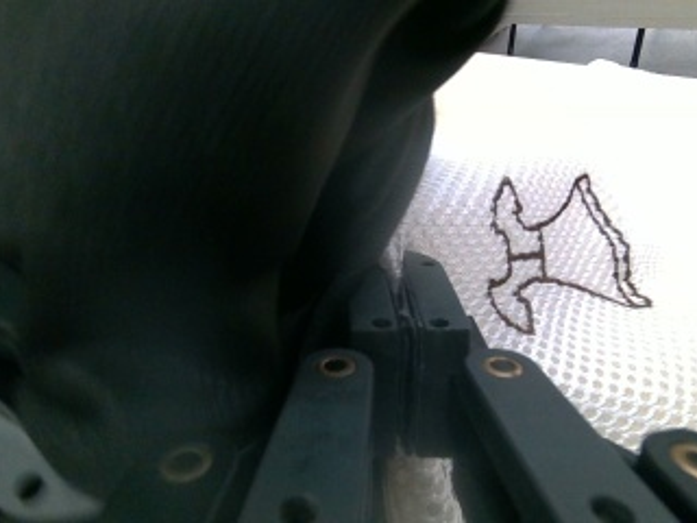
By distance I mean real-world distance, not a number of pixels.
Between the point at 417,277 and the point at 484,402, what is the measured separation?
39mm

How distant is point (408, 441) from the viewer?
3.35 inches

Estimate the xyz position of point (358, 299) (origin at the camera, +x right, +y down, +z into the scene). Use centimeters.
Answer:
(0.2, 0.7, 9.0)

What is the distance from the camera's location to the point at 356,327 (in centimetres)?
8.0

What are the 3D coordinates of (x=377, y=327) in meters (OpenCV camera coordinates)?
(0.005, 0.011, 0.080)

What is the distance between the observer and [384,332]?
0.08 metres

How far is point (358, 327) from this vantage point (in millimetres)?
80

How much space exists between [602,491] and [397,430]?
41mm

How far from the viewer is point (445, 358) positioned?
3.13 inches

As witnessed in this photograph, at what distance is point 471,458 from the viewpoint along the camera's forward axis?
72mm

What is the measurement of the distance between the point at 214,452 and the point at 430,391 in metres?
0.04

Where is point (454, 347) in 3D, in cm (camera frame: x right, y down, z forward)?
(1.8, 1.4, 7.9)

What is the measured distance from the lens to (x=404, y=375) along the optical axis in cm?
8.3

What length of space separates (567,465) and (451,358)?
29 millimetres

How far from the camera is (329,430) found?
58 millimetres

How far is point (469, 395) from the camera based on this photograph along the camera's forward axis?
70mm

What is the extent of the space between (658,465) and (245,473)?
0.05m
